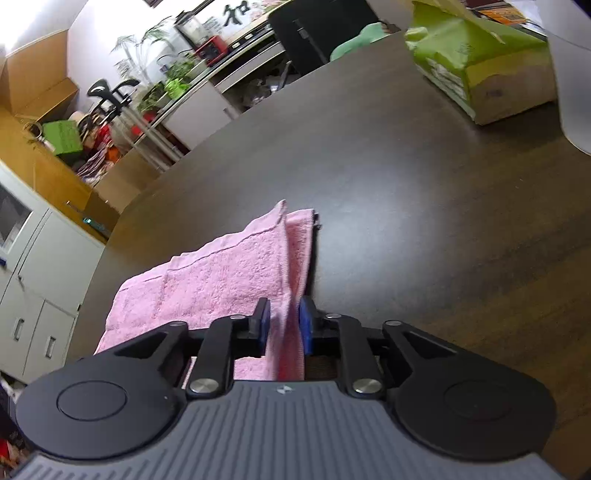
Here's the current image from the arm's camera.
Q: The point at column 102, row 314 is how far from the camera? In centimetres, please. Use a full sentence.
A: Measured from the camera, the point at column 102, row 314 is 39.3 cm away.
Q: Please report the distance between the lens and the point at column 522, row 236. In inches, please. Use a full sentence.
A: The point at column 522, row 236 is at a depth of 4.2 in.
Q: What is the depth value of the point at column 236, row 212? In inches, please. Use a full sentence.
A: The point at column 236, row 212 has a depth from the camera of 11.3 in.
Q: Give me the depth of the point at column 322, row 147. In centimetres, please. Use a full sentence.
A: The depth of the point at column 322, row 147 is 26.3 cm.
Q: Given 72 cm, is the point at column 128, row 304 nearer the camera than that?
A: Yes.
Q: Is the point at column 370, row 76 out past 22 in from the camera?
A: No.
